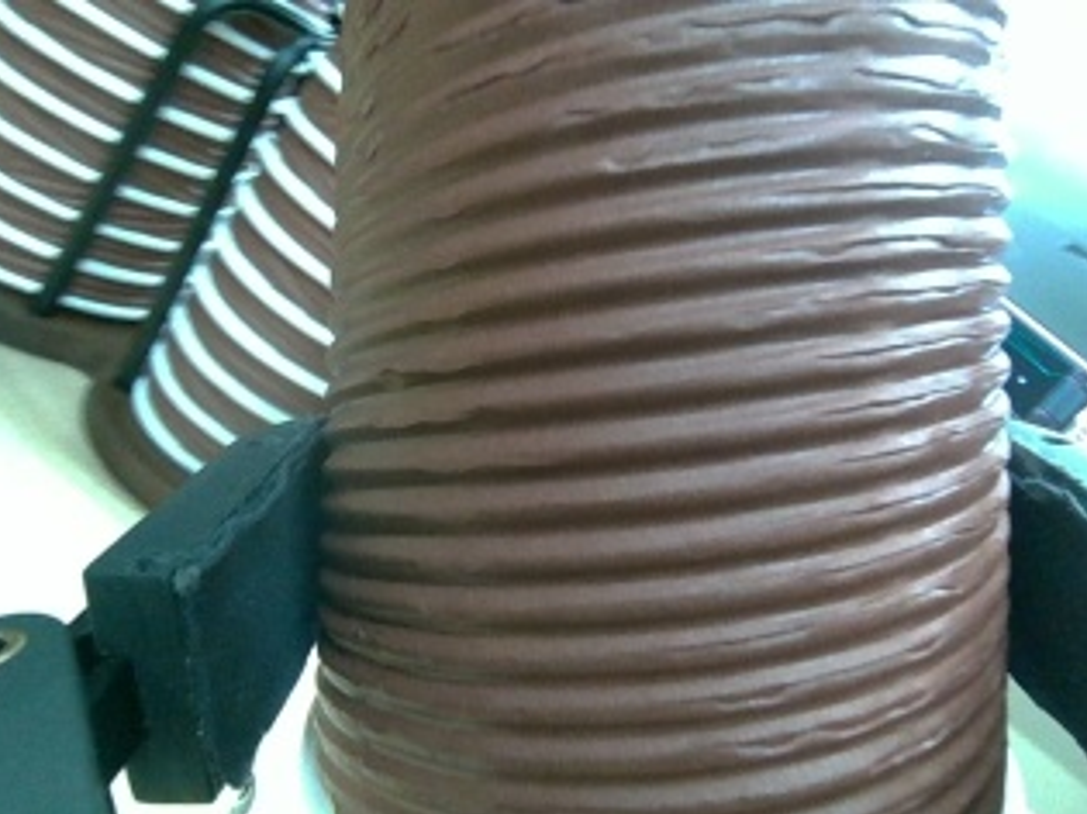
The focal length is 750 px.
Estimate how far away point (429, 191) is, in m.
0.07
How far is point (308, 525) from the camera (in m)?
0.08
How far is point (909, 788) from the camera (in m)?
0.06
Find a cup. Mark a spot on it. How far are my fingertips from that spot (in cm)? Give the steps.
Where the fingertips would meet: at (640, 457), depth ≈ 11.2 cm
Cup: at (664, 429), depth ≈ 5.8 cm
Forward = object depth - fingertip depth = 5.8 - 11.2 = -5.4 cm
Right of the fingertips ≈ -0.2 cm
Down from the fingertips ≈ -0.5 cm
Distance = sqrt(forward^2 + right^2 + down^2) = sqrt((-5.4)^2 + (-0.2)^2 + (-0.5)^2) = 5.4 cm
